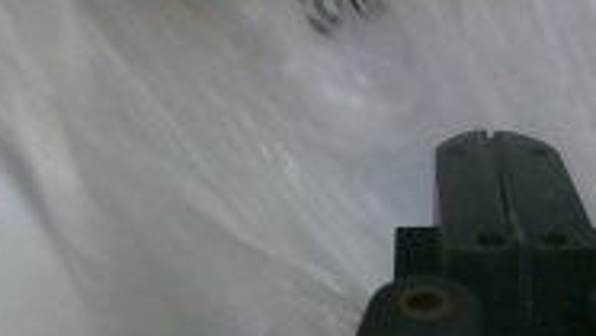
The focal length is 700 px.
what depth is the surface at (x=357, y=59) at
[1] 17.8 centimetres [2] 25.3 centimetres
1
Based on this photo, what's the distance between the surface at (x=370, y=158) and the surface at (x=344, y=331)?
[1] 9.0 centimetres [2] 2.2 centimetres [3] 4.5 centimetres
3
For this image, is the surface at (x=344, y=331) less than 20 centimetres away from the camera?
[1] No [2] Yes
2
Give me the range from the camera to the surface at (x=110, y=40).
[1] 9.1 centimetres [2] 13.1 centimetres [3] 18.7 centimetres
3
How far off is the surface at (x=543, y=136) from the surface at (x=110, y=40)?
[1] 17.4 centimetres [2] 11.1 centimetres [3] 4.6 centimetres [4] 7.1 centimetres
2
